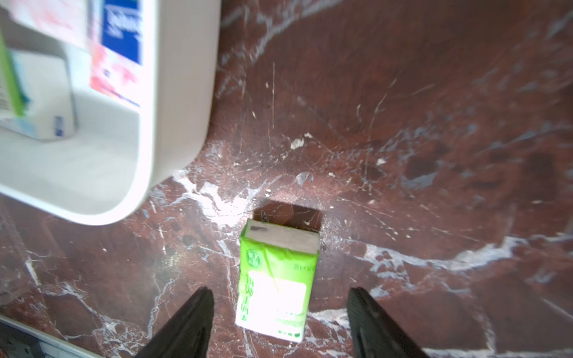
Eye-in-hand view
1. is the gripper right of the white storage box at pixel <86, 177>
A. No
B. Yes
B.
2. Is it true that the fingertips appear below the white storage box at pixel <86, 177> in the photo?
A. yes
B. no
A.
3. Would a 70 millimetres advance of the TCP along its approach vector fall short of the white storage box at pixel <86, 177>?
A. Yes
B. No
B.
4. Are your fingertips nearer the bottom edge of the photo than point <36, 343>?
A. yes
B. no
B.
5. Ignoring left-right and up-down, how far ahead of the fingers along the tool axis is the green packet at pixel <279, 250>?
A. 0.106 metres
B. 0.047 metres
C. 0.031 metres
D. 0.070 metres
C.
